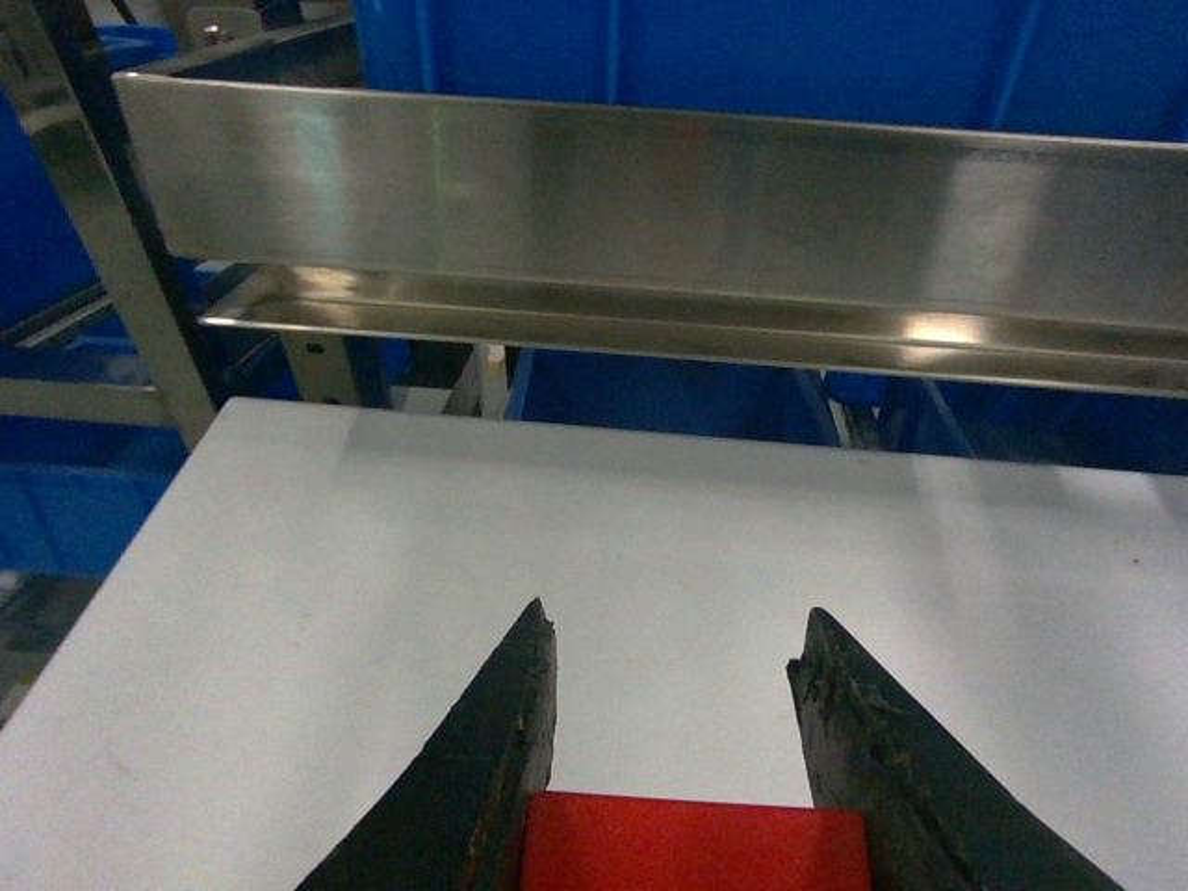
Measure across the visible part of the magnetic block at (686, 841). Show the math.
Actual size ~ 3.5 cm
Opposite edges: (526, 841), (865, 841)
Size in the image = 865 - 526 = 339 px
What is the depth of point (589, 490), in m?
0.382
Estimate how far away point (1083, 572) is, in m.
0.355
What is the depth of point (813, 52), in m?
0.262
